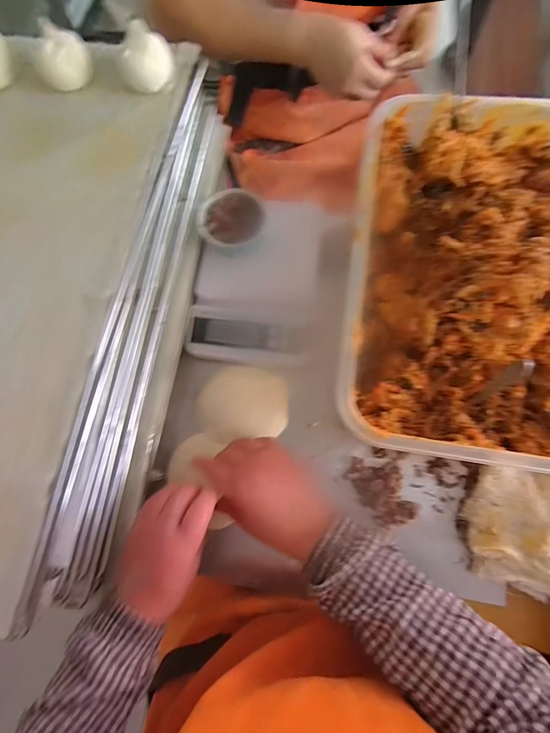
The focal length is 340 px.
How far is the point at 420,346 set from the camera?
0.340 m

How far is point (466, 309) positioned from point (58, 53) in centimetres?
51.0

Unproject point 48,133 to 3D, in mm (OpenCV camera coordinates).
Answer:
(-246, -253, 382)

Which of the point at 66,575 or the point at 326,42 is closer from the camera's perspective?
the point at 66,575

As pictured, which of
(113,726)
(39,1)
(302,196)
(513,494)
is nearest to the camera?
(113,726)

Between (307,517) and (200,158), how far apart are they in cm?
44.1

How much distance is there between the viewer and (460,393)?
0.336m

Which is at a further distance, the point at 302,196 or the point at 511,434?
the point at 302,196

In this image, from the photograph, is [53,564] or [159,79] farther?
[159,79]

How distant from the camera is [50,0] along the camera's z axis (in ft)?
3.751

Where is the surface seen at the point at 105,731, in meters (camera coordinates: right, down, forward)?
(-0.131, 0.282, 0.262)

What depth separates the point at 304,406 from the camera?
425 millimetres

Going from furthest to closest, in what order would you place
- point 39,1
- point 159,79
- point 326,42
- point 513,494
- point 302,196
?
1. point 39,1
2. point 302,196
3. point 326,42
4. point 159,79
5. point 513,494

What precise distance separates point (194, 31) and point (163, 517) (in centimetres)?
61.7

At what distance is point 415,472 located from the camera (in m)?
0.393

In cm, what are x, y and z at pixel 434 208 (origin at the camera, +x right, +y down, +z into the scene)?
(18.2, -17.9, 39.4)

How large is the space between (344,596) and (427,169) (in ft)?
1.396

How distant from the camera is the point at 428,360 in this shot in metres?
0.342

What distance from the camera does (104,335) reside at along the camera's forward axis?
326 mm

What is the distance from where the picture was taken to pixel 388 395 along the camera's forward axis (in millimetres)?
341

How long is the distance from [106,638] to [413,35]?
0.787 meters

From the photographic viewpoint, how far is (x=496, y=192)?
0.382 meters

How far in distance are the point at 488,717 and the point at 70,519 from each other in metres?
0.338
